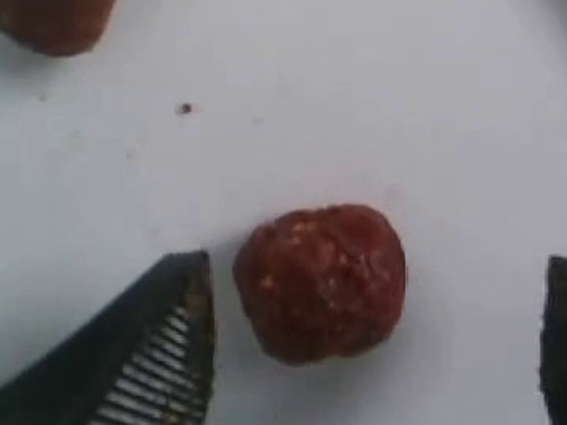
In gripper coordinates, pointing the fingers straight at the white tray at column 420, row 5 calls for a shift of 0.2in right and 1.6in up.
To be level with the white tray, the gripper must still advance 1.2in.
